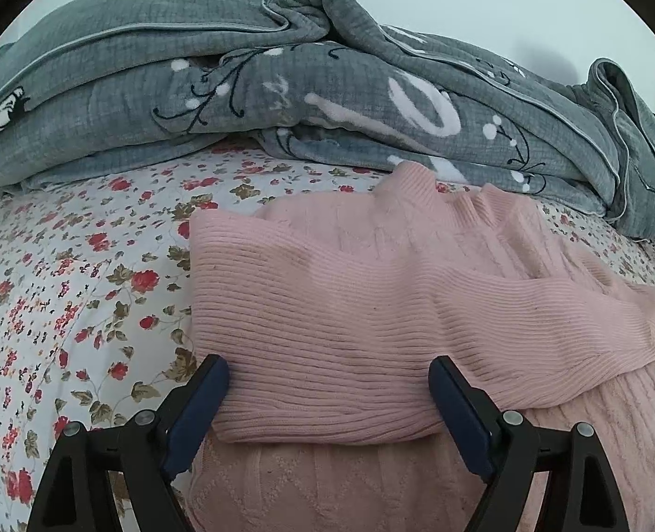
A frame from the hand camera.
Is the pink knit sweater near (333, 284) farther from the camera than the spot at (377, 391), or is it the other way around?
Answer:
pink knit sweater near (333, 284)
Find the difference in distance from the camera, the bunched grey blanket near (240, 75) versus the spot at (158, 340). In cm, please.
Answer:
10.3
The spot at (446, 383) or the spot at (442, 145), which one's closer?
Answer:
spot at (446, 383)
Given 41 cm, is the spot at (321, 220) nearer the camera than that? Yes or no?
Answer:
Yes.
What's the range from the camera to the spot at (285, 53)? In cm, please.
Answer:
23.1
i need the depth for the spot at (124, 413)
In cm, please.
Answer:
9.5
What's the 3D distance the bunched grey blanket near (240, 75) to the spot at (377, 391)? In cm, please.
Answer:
29.3
